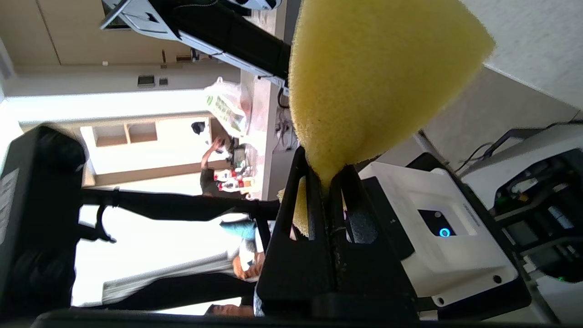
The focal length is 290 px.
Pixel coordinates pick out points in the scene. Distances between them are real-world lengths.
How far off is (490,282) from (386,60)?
493mm

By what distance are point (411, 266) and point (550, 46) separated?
296 millimetres

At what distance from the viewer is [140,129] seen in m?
4.110

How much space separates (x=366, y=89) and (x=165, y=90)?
12.434 feet

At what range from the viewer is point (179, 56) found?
3715mm

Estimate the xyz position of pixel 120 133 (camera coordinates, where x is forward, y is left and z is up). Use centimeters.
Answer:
(405.7, 239.1, 40.1)

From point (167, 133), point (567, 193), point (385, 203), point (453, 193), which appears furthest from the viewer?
point (167, 133)

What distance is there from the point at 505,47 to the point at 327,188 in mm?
405

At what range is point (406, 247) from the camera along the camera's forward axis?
297 millimetres

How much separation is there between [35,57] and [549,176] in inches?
165.95

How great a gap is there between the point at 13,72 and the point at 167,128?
1720mm

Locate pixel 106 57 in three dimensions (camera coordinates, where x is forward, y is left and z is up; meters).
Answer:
(3.329, 2.117, 1.200)

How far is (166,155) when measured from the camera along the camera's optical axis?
4.527 metres

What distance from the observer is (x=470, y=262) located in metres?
0.355

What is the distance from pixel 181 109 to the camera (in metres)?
3.700

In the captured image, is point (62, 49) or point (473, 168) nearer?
point (473, 168)

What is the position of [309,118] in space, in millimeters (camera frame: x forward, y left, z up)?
(97, -6, 15)

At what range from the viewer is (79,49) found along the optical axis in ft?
10.354

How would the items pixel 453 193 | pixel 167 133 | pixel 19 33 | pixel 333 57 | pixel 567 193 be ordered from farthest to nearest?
1. pixel 167 133
2. pixel 19 33
3. pixel 567 193
4. pixel 453 193
5. pixel 333 57

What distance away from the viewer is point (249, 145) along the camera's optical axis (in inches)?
76.09

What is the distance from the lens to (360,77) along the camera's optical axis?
88mm

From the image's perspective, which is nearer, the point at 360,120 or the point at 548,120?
the point at 360,120

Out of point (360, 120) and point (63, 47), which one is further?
point (63, 47)
